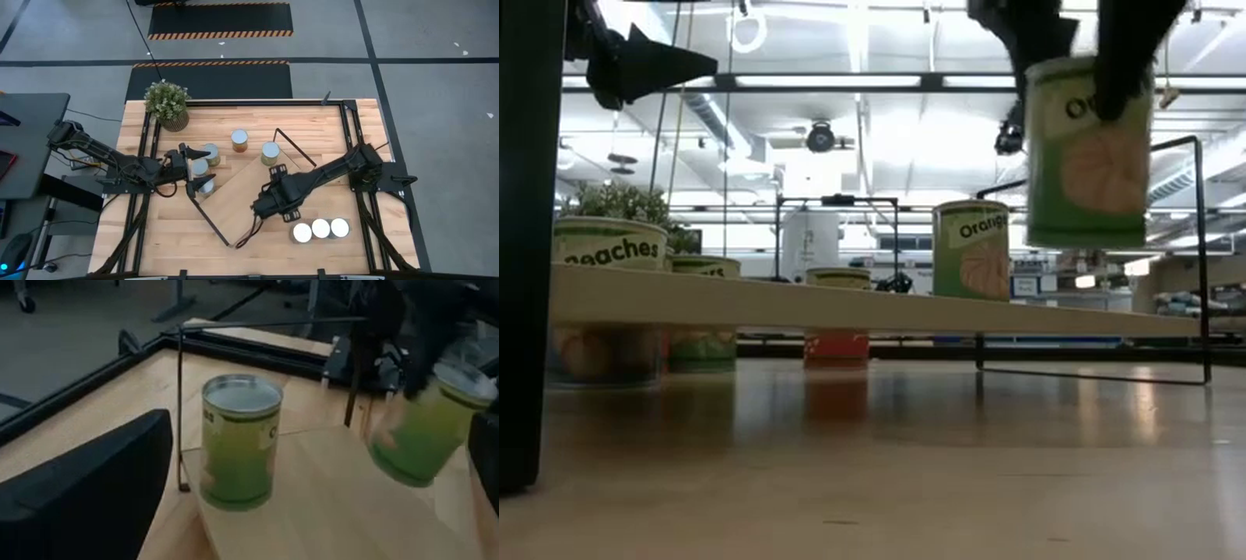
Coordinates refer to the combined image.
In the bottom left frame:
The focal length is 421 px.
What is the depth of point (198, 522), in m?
0.405
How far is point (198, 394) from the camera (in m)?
0.642
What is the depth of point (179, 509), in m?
0.418
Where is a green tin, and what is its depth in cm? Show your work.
Location: (239, 440)
Opposite edges: (239, 503), (242, 374)
Span in the image = sqrt((242 - 239)^2 + (503 - 374)^2) = 129 px
Real span: about 11.1 cm
Distance from the camera = focal length * real span / span in the image = 421 * 11.1 / 129 = 36.2 cm
